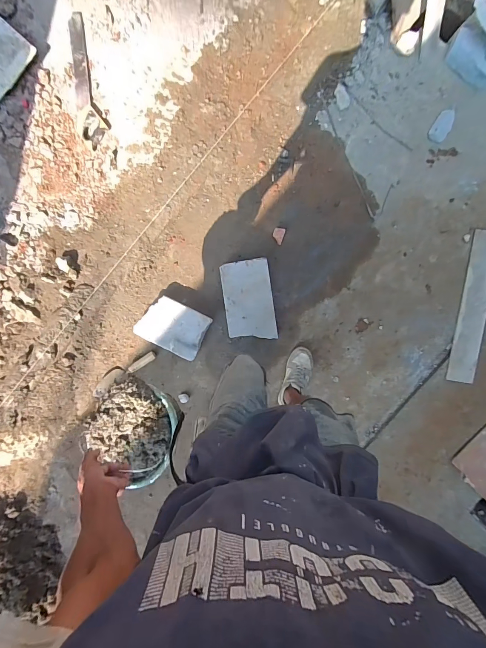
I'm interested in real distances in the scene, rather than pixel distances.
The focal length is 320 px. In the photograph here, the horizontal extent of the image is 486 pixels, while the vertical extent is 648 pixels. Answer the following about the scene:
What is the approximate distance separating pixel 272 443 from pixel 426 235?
129.2 centimetres

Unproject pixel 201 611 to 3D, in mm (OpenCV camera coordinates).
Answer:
(-25, 176, 196)

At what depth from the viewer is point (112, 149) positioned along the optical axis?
1375 mm

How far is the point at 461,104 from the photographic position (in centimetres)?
133.6

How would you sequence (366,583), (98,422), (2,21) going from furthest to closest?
(2,21) → (98,422) → (366,583)

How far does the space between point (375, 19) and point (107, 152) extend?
49.35 inches

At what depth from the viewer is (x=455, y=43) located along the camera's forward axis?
130.8cm

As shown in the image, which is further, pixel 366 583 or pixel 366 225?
pixel 366 225

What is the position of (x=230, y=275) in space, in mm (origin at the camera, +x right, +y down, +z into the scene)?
(-52, -203, 1331)

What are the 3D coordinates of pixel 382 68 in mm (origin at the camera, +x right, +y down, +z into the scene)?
(592, -1084, 1360)

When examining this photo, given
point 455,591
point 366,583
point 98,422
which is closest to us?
point 366,583

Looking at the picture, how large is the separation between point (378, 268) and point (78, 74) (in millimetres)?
1508

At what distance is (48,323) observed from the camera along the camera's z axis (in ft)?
4.553

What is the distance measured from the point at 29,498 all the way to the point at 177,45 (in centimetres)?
210.8

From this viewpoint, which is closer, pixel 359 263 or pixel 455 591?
pixel 455 591

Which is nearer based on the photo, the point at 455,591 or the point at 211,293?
the point at 455,591

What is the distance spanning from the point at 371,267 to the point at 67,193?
136.0cm

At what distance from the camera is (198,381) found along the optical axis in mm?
1441

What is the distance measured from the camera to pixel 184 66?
53.57 inches

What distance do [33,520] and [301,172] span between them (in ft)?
6.470

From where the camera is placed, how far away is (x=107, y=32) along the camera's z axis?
1.319m

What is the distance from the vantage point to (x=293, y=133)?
1405 millimetres

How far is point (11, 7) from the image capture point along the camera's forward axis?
130.4cm
